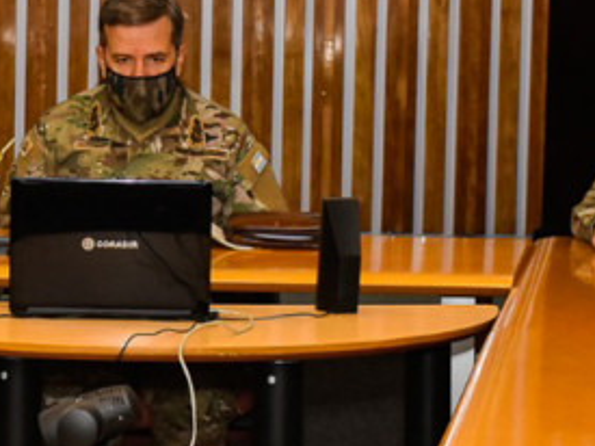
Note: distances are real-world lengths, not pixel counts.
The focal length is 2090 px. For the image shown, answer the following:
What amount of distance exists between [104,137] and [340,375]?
3.01 feet

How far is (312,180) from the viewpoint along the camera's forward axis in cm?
807

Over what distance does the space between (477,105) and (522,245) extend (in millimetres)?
2514

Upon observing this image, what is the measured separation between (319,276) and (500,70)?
13.1ft

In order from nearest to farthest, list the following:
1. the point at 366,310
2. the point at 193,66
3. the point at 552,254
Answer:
the point at 366,310 < the point at 552,254 < the point at 193,66

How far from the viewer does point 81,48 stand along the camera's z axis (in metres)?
7.92

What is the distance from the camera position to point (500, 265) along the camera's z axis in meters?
5.09

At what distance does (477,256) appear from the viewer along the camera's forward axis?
5.26m

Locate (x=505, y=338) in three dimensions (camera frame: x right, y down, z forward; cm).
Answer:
(36, 20, 368)

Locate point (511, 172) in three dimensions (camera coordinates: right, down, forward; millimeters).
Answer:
(816, -195, 8059)

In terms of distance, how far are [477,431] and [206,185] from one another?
120cm

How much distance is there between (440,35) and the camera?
26.3ft

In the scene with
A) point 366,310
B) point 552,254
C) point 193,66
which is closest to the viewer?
point 366,310

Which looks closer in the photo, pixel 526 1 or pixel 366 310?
pixel 366 310

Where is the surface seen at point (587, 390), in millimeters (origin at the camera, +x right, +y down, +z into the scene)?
(423, 245, 3104)

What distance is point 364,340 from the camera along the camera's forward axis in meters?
3.84

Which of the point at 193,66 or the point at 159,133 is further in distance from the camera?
the point at 193,66

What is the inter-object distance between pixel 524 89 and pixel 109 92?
3011mm

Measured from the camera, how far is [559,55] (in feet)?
22.1

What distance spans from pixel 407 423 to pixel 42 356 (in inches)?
37.1

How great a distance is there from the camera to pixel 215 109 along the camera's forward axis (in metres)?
5.51

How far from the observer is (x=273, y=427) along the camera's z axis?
386 cm
